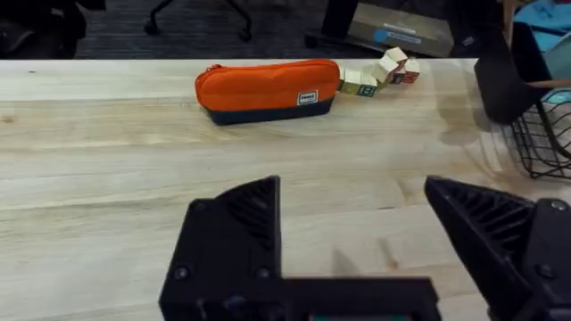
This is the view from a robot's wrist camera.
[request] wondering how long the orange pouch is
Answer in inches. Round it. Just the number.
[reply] 9
